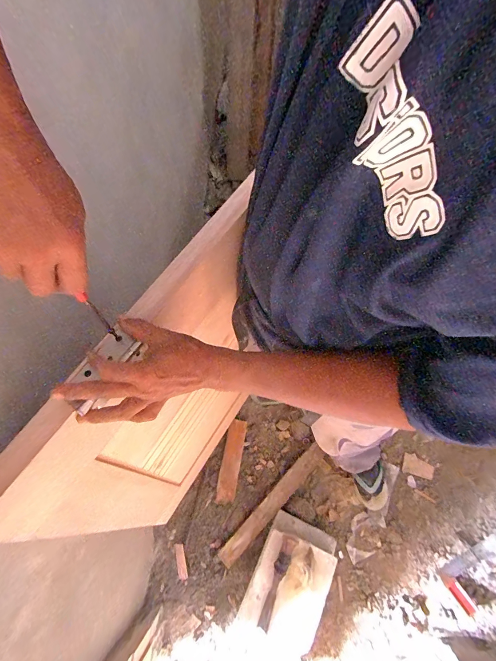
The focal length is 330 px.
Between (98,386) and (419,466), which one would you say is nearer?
(98,386)

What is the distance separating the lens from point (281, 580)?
0.873 m

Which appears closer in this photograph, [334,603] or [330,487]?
[334,603]

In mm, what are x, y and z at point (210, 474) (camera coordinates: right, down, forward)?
(-131, 499, 1121)

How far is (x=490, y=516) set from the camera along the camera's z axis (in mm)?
1067

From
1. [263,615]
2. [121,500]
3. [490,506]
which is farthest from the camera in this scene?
[490,506]

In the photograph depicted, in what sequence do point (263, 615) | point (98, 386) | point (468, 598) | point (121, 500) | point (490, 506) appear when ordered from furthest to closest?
1. point (490, 506)
2. point (468, 598)
3. point (263, 615)
4. point (121, 500)
5. point (98, 386)

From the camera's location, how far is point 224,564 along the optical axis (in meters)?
1.000

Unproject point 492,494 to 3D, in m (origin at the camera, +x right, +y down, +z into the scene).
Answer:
(0.825, 0.560, 1.125)

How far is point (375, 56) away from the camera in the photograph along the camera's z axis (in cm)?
17.4

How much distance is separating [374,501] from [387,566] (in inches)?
7.23

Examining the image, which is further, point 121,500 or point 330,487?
point 330,487

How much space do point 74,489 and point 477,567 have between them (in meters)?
1.149

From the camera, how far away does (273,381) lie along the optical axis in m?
0.377

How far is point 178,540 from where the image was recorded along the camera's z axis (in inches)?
40.81

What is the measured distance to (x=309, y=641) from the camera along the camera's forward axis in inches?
32.38

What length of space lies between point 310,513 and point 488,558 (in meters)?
0.525

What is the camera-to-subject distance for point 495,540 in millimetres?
1007

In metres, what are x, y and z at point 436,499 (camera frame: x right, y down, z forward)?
(0.648, 0.586, 1.139)

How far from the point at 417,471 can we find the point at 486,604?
376mm

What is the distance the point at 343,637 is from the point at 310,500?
0.371 m

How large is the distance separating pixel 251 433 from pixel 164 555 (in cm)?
46.5

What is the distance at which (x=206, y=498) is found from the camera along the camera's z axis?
1094 millimetres
